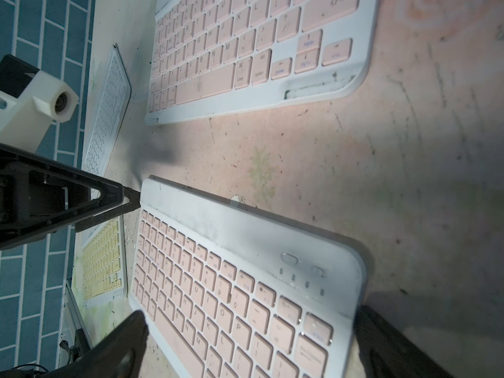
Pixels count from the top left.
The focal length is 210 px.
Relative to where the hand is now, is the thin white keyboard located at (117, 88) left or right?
Left.

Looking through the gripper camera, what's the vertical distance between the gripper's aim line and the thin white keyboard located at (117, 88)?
3.1 inches up.

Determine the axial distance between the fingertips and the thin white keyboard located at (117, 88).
13.1 inches.

